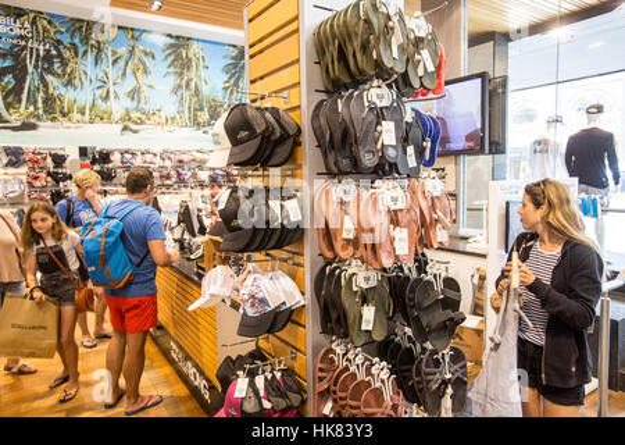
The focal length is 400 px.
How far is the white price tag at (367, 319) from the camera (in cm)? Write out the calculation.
Edge pixels: (368, 304), (367, 330)
Actual size ~ 11.7 cm
Size in pixels = sqrt((368 - 367)**2 + (330 - 304)**2) = 26 px
Depth = focal length * actual size / size in pixels = 400 * 11.7 / 26 = 180.0 cm
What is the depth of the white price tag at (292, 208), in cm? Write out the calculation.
Edge pixels: (289, 199), (297, 222)
Actual size ~ 11.5 cm
Size in pixels = sqrt((297 - 289)**2 + (222 - 199)**2) = 24 px
Depth = focal length * actual size / size in pixels = 400 * 11.5 / 24 = 191.7 cm
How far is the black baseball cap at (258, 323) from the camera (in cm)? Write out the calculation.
Edge pixels: (237, 325), (273, 322)
Actual size ~ 16.6 cm
Size in pixels = sqrt((273 - 237)**2 + (325 - 322)**2) = 36 px
Depth = focal length * actual size / size in pixels = 400 * 16.6 / 36 = 184.4 cm
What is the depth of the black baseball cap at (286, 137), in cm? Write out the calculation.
Edge pixels: (276, 107), (275, 167)
Actual size ~ 29.4 cm
Size in pixels = sqrt((276 - 275)**2 + (167 - 107)**2) = 60 px
Depth = focal length * actual size / size in pixels = 400 * 29.4 / 60 = 196.0 cm
